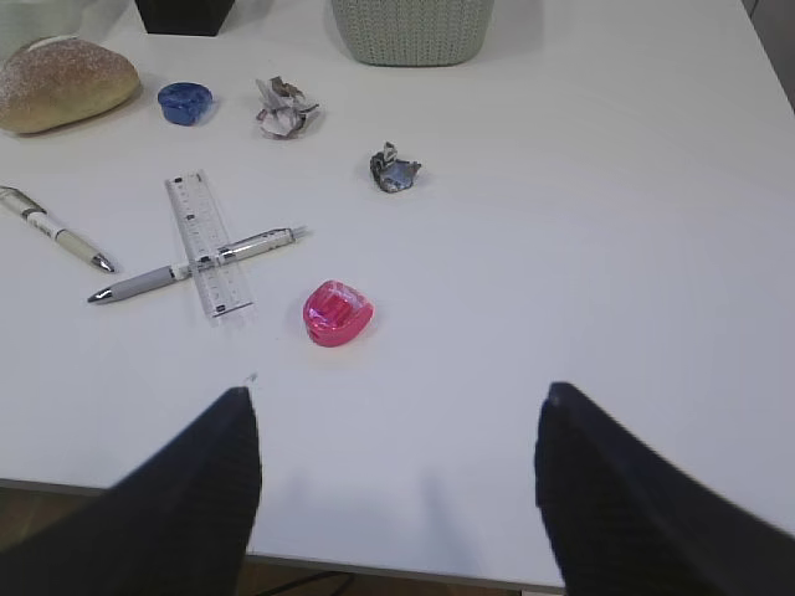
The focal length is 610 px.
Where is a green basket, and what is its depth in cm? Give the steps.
Position in the image: (410, 30)
Endpoints: (339, 33), (486, 33)
Apparent span = 486 − 339 = 147 px
Actual span ≈ 13.1 cm
Distance = focal length × actual span / apparent span = 610 × 13.1 / 147 = 54.4 cm
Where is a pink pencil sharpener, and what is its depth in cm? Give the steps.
Position in the image: (337, 312)
Endpoints: (310, 339), (358, 291)
Apparent span = √((358 − 310)² + (339 − 291)²) = 68 px
Actual span ≈ 4.3 cm
Distance = focal length × actual span / apparent span = 610 × 4.3 / 68 = 38.6 cm
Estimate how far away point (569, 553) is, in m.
0.10
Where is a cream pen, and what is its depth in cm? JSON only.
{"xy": [56, 229], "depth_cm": 43.4}
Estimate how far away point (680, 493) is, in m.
0.08
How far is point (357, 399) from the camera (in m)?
0.35
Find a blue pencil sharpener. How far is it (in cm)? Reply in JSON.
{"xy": [184, 101], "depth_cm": 51.3}
